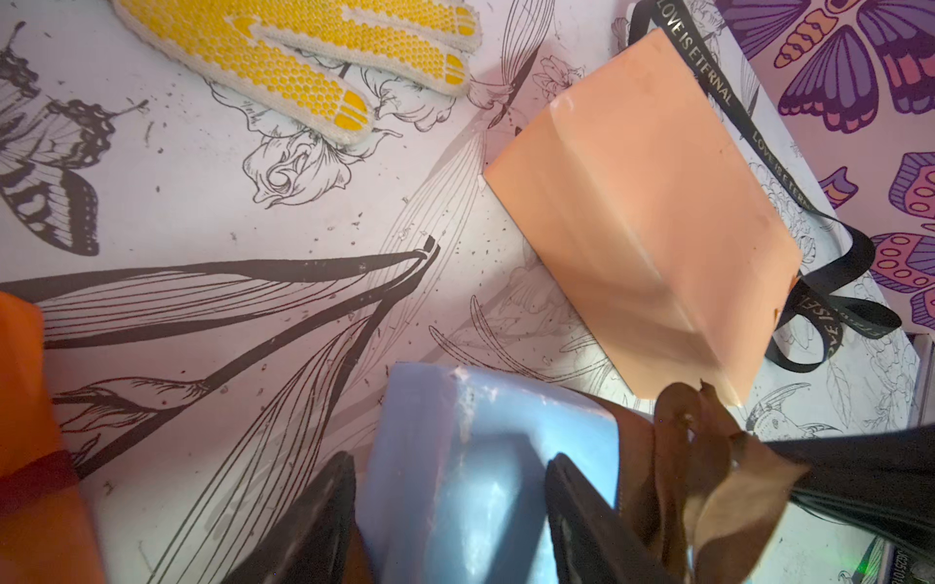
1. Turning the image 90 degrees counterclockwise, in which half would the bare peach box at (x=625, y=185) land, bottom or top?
top
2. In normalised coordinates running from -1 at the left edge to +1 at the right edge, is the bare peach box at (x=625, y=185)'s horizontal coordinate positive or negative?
positive
